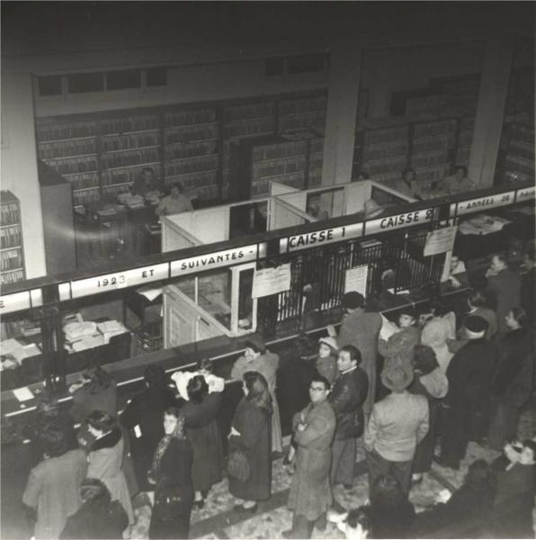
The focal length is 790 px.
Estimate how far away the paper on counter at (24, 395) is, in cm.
658.2
